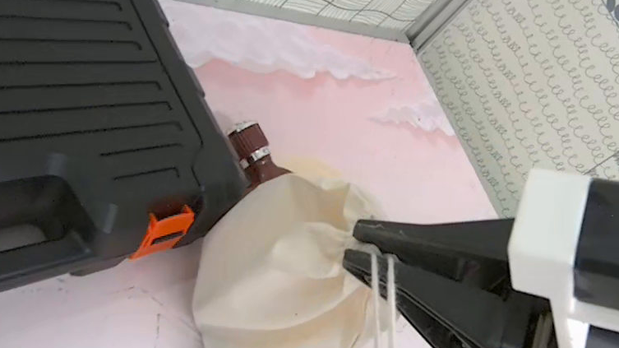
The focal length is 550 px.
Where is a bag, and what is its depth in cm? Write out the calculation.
Pixel: (289, 328)
Edges: (195, 283), (368, 309)
Size in pixels = sqrt((368 - 195)^2 + (309 - 283)^2) = 175 px
True size ≈ 11.8 cm
Depth = focal length * true size / size in pixels = 550 * 11.8 / 175 = 37.1 cm
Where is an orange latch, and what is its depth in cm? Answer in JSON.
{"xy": [168, 229], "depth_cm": 39.0}
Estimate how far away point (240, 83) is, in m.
0.596
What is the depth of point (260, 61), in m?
0.633
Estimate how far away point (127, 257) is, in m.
0.386
